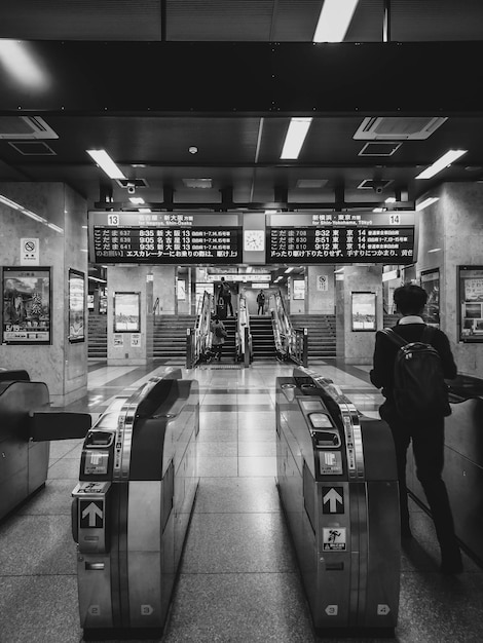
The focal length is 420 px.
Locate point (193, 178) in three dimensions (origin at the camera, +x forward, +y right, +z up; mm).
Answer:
(6977, -798, 2393)

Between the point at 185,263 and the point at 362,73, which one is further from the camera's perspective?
the point at 185,263

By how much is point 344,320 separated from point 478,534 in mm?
11054

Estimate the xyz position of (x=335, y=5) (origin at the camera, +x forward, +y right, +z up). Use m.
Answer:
(3.37, 0.76, 2.55)

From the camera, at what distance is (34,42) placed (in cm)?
242

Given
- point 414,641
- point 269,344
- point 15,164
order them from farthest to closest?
1. point 269,344
2. point 15,164
3. point 414,641

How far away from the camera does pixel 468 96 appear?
2.50 m

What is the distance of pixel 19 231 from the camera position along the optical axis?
275 inches

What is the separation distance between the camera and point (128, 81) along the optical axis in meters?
2.50

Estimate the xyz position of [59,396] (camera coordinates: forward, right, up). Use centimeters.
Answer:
(701, -306, -127)

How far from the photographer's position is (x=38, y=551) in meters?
2.80

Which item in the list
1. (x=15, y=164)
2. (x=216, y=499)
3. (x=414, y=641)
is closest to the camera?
(x=414, y=641)

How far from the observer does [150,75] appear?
250 centimetres

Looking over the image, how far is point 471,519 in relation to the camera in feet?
8.86

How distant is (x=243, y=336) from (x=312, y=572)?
11298 millimetres

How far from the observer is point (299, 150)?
18.9 ft

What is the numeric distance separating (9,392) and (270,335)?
13295 mm

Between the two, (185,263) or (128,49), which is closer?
(128,49)

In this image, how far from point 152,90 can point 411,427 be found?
8.55 feet

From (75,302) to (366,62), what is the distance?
644cm

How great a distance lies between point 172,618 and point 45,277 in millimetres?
6144

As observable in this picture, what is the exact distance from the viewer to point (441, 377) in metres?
2.49
